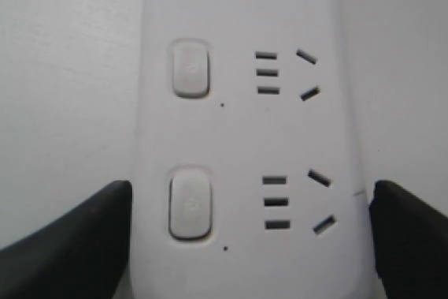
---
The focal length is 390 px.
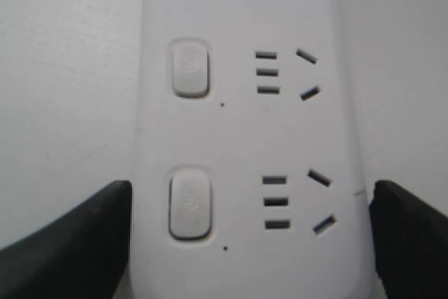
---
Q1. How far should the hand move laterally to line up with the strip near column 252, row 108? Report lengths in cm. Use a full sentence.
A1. Taken left-right from the claw, the strip near column 252, row 108 is located 0.1 centimetres to the left.

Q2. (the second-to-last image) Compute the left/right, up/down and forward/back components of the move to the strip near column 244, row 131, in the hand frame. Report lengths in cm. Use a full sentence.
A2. The TCP reaches the strip near column 244, row 131 after a tool-frame translation of 0.4 centimetres to the left, 2.8 centimetres up and 0.7 centimetres forward.

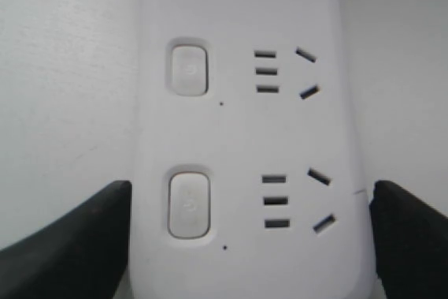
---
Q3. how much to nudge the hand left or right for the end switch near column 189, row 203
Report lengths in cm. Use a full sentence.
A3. The side offset from the fingertips to the end switch near column 189, row 203 works out to 1.9 centimetres to the left.

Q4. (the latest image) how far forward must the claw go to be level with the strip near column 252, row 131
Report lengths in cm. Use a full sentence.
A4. The approach-axis offset between the TCP and the strip near column 252, row 131 is 0.7 centimetres.

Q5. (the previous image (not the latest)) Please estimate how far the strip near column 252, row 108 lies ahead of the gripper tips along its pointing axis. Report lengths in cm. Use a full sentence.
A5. Looking down the gripper's axis, the fingertips are behind the strip near column 252, row 108 by 1.3 centimetres.

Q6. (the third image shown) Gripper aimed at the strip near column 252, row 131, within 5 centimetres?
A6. Yes

